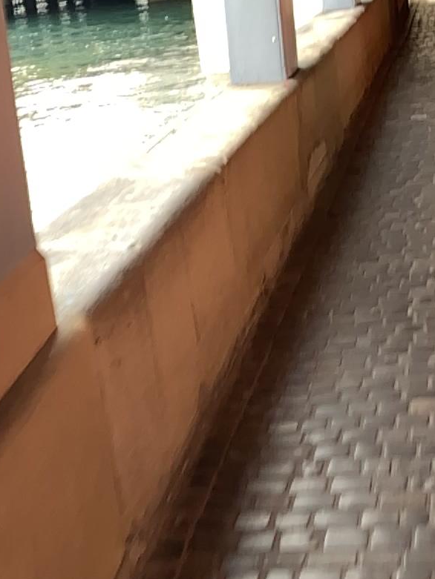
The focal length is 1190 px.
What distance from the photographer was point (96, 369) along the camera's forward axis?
2.71m

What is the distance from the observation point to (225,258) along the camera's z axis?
403cm

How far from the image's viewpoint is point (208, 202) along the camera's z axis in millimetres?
3889

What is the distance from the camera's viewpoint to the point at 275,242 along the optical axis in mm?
4767

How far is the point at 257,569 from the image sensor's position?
2788mm

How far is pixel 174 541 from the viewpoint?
2.97 m

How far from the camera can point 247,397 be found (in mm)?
3780

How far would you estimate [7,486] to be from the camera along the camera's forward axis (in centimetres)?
208

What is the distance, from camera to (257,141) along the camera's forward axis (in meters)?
4.69
